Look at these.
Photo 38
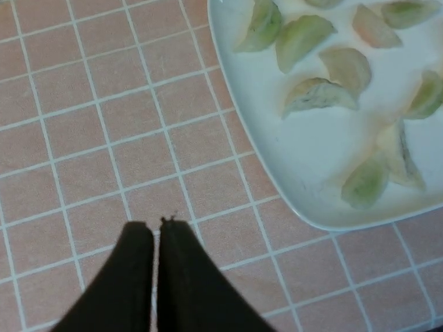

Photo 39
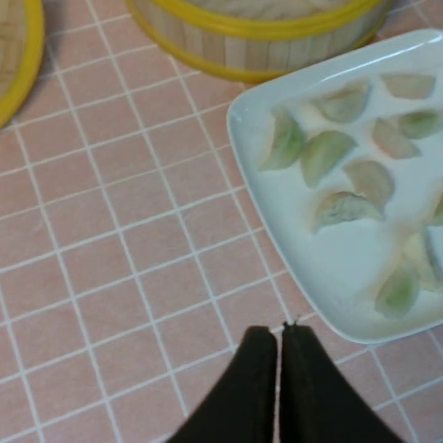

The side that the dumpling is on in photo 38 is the right.
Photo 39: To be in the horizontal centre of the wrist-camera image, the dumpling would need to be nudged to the left.
